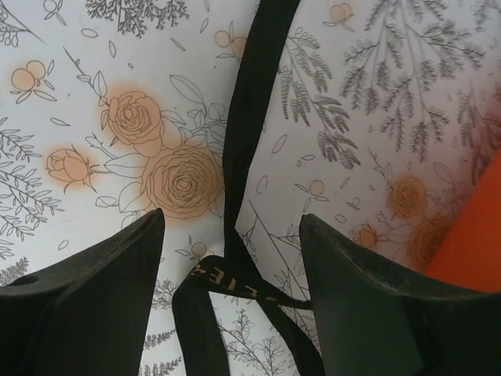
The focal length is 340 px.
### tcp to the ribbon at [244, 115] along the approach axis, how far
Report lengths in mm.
58 millimeters in the pointing direction.

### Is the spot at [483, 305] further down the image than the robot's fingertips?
Yes.

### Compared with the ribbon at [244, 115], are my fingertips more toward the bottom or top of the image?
The fingertips are nearer the bottom of the image than the ribbon at [244, 115].

